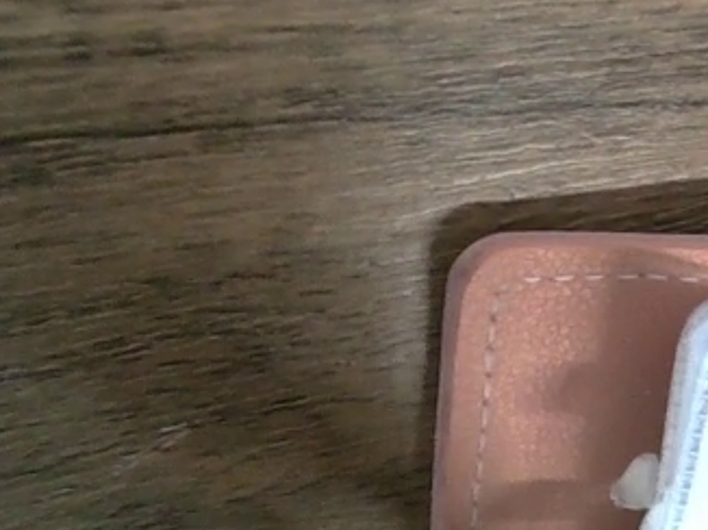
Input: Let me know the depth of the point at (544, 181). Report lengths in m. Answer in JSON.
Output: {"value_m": 0.075}
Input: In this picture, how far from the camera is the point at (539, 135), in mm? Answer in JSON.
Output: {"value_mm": 73}
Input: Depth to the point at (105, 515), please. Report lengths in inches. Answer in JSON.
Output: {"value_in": 3.1}
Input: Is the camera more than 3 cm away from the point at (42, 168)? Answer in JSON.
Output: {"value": true}
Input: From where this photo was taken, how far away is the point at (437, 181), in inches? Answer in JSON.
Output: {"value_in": 2.9}
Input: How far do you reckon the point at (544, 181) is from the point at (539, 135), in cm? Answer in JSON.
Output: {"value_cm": 0.4}
